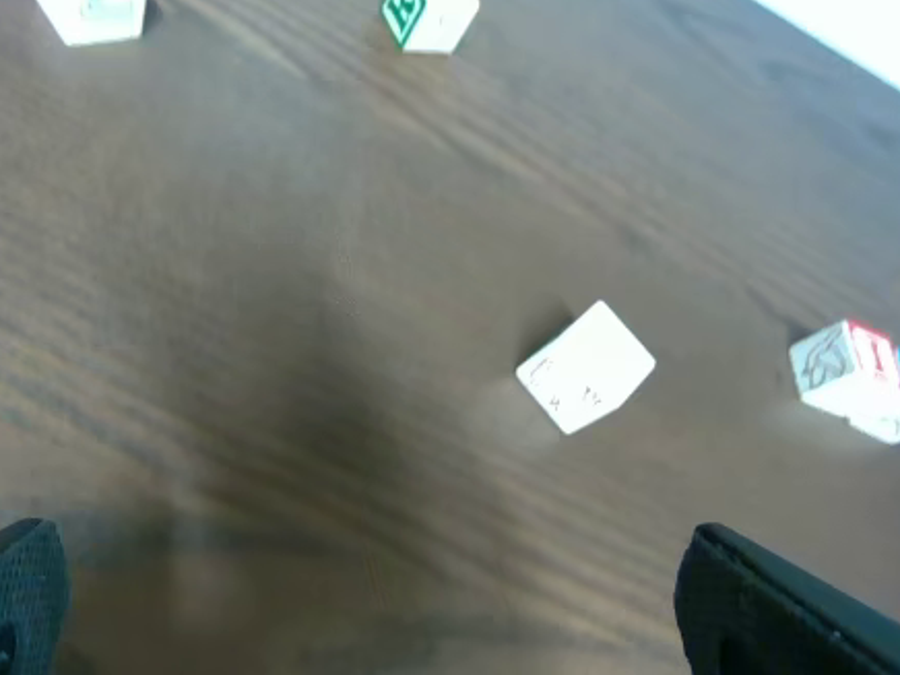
With pixel rows counted downward from the top edge, which has the smaller row number, the green-marked cube at x=428, y=7 or the plain whitish cube at x=589, y=368?
The green-marked cube
Should a centred tool travel towards or away from the right side of the frame to grab the plain whitish cube at x=589, y=368?
Towards
Of the right or left border of the picture, which does the plain whitish cube at x=589, y=368 sit nearer to?
Right
